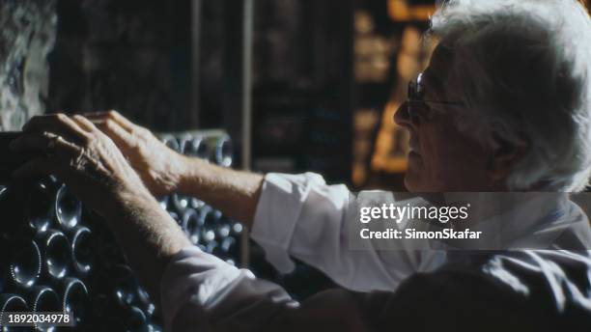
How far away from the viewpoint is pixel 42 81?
1595 mm

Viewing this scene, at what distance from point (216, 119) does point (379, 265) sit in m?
2.62

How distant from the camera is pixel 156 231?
1151 mm

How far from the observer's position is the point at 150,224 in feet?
3.77

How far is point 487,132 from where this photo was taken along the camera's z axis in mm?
1251

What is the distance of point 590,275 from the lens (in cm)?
113

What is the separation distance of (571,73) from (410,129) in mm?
321

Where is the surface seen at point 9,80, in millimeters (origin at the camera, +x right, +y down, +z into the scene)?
(-614, -183, 1479)

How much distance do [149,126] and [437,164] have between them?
1.05 meters

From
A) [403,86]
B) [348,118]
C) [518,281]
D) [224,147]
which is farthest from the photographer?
[403,86]

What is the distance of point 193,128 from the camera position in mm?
2297

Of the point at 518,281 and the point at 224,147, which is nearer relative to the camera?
the point at 518,281

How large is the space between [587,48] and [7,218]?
1.05m

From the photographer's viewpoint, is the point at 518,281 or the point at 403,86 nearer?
the point at 518,281

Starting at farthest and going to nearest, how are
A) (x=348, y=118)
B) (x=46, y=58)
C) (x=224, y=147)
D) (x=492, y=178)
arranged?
(x=348, y=118) → (x=224, y=147) → (x=46, y=58) → (x=492, y=178)

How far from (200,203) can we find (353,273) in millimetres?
449

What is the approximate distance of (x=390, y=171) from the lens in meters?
5.05

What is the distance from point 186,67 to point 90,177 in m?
1.10

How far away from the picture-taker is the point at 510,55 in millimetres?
1205

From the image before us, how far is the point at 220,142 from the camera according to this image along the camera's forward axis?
2.06 metres

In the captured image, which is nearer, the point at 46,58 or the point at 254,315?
the point at 254,315

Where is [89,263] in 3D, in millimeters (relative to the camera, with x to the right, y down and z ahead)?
(-404, 192, 1354)

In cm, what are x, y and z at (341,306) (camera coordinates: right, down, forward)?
(7, 22, 107)
